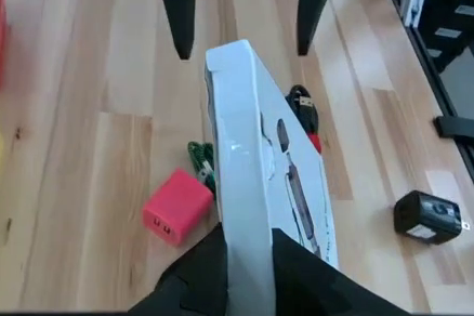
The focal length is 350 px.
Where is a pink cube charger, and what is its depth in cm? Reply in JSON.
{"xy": [176, 206], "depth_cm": 23.6}
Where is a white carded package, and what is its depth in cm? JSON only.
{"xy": [287, 172], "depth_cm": 13.3}
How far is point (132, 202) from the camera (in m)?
0.266
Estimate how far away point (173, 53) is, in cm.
34.8
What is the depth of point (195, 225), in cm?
25.1
